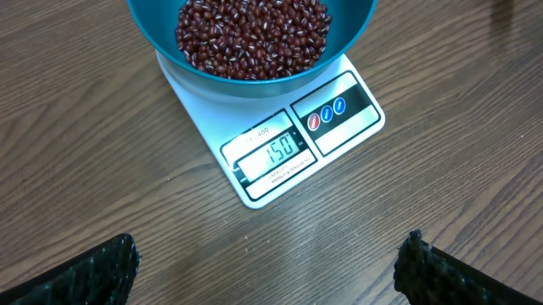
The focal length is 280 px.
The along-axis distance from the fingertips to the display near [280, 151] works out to 14.7 cm.
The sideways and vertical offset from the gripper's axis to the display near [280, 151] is 0.7 cm right and 3.2 cm down.
